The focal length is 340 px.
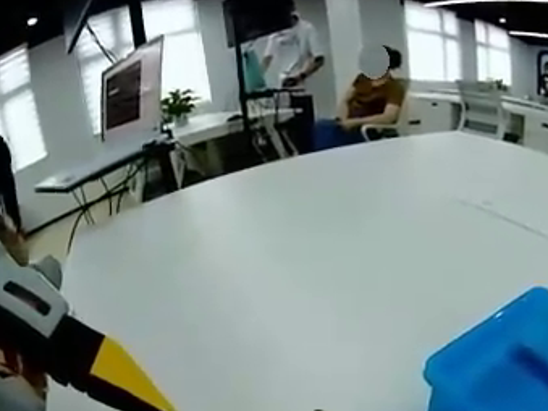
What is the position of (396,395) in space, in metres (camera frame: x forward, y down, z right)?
(0.179, 0.117, 0.076)

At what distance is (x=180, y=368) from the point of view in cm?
23.5

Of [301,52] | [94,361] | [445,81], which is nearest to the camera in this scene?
[94,361]

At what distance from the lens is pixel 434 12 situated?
430.5 centimetres

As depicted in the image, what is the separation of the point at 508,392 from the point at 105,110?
3.438 feet

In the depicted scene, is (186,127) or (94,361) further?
(186,127)

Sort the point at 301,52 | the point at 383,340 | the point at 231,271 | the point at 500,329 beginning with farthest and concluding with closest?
the point at 301,52 > the point at 231,271 > the point at 383,340 > the point at 500,329

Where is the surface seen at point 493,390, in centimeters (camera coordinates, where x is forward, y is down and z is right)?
(15.8, 11.1, 13.9)

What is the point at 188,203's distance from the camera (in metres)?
0.612

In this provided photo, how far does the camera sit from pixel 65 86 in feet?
11.642

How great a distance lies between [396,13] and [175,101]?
9.728ft

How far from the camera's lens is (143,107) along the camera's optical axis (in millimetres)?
741

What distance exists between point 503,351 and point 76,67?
185.32 inches

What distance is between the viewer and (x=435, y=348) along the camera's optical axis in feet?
0.683

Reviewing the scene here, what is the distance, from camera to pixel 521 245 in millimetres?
318

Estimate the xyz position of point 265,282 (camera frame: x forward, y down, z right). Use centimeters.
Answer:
(32.7, 7.4, -0.8)

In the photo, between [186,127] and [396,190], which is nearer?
[396,190]

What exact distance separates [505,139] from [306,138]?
1.604m

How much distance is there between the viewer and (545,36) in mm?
3952

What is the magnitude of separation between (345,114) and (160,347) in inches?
84.05

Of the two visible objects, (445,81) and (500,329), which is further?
(445,81)

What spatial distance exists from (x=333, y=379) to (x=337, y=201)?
0.326 metres

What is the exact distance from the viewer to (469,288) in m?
0.265
